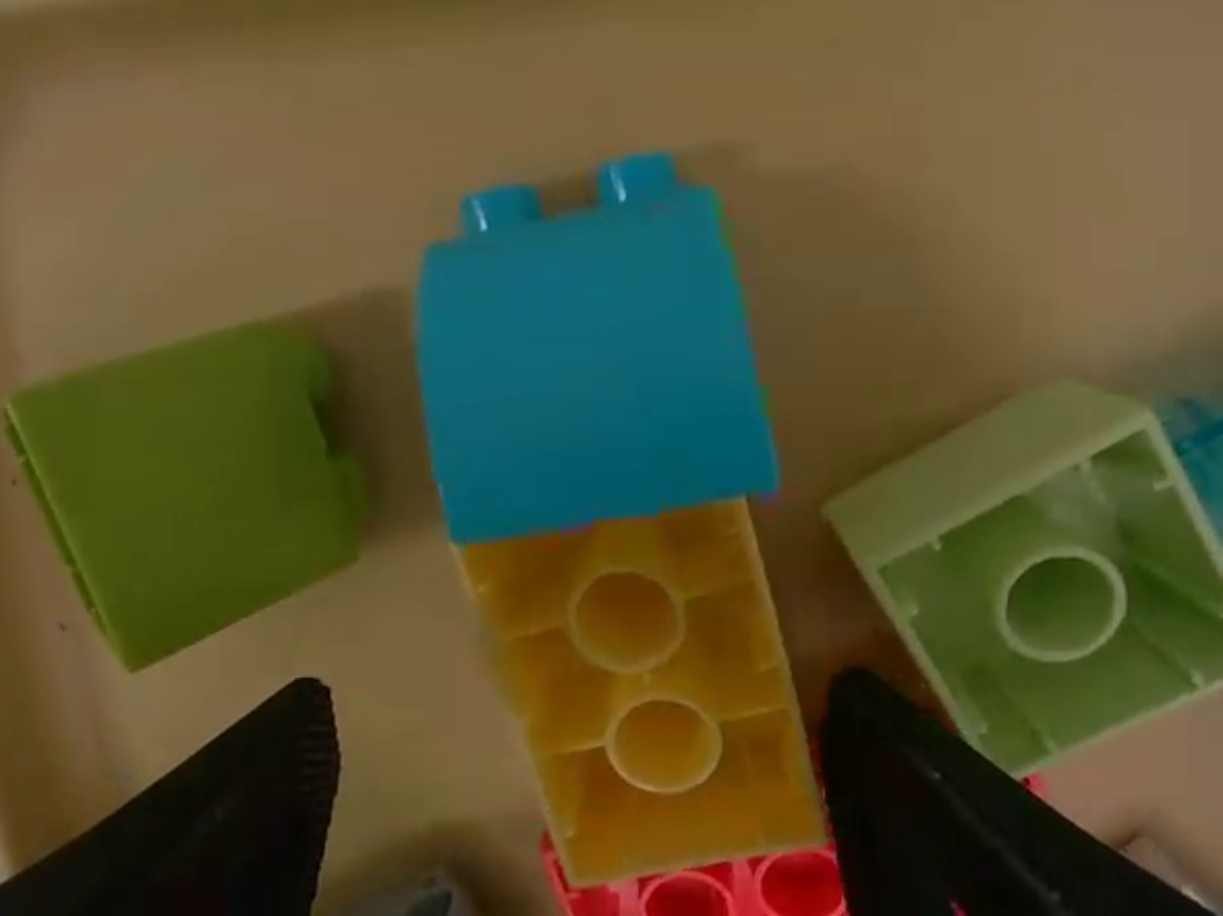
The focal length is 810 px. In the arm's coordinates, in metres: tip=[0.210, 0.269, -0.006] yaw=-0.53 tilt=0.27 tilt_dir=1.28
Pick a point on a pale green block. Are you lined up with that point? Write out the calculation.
Pale green block: pixel (1037, 552)
Spot straight below the gripper: (583, 704)
Gap right in the image ≈ 0.051 m
Gap up in the image ≈ 0.020 m
Image right, in the arm's axes = (cos(yaw), sin(yaw)) = (cos(-0.53), sin(-0.53)) = (0.863, -0.506)
Image up, in the arm's axes = (-sin(yaw), cos(yaw)) = (0.506, 0.863)
Move = gap right × image right + gap up × image up = 0.051 × (0.863, -0.506) + 0.020 × (0.506, 0.863) = (0.054, -0.009) m
Goal = tip + move = (0.210, 0.269) + (0.054, -0.009) = (0.264, 0.260) m
Length of the move = √(0.054² + (-0.009)²) = 0.055 m
Lined up (within 0.02 m)? 0.055 ≥ 0.02, so no
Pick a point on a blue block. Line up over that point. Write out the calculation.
Blue block: pixel (585, 355)
Spot straight below the gripper: (583, 704)
Gap right in the image ≈ 0.000 m
Gap up in the image ≈ 0.043 m
Image right, in the arm's axes = (cos(yaw), sin(yaw)) = (cos(-0.53), sin(-0.53)) = (0.863, -0.506)
Image up, in the arm's axes = (-sin(yaw), cos(yaw)) = (0.506, 0.863)
Move = gap right × image right + gap up × image up = 0.000 × (0.863, -0.506) + 0.043 × (0.506, 0.863) = (0.022, 0.037) m
Goal = tip + move = (0.210, 0.269) + (0.022, 0.037) = (0.232, 0.306) m
Length of the move = √(0.022² + 0.037²) = 0.043 m
Lined up before moving (within 0.02 m)? 0.043 ≥ 0.02, so no
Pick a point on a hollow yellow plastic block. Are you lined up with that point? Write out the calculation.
Hollow yellow plastic block: pixel (645, 672)
Spot straight below the gripper: (583, 704)
Gap right in the image ≈ 0.007 m
Gap up in the image ≈ 0.005 m
Image right, in the arm's axes = (cos(yaw), sin(yaw)) = (cos(-0.53), sin(-0.53)) = (0.863, -0.506)
Image up, in the arm's axes = (-sin(yaw), cos(yaw)) = (0.506, 0.863)
Move = gap right × image right + gap up × image up = 0.007 × (0.863, -0.506) + 0.005 × (0.506, 0.863) = (0.009, 0.001) m
Goal = tip + move = (0.210, 0.269) + (0.009, 0.001) = (0.219, 0.270) m
Length of the move = √(0.009² + 0.001²) = 0.009 m
Lined up (within 0.02 m)? 0.009 < 0.02, so yes
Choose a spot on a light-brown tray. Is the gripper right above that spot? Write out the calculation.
Light-brown tray: pixel (954, 127)
Spot straight below the gripper: (583, 704)
Gap right in the image ≈ 0.046 m
Gap up in the image ≈ 0.068 m
Image right, in the arm's axes = (cos(yaw), sin(yaw)) = (cos(-0.53), sin(-0.53)) = (0.863, -0.506)
Image up, in the arm's axes = (-sin(yaw), cos(yaw)) = (0.506, 0.863)
Move = gap right × image right + gap up × image up = 0.046 × (0.863, -0.506) + 0.068 × (0.506, 0.863) = (0.074, 0.035) m
Goal = tip + move = (0.210, 0.269) + (0.074, 0.035) = (0.284, 0.304) m
Length of the move = √(0.074² + 0.035²) = 0.082 m
Lined up (within 0.02 m)? 0.082 ≥ 0.02, so no
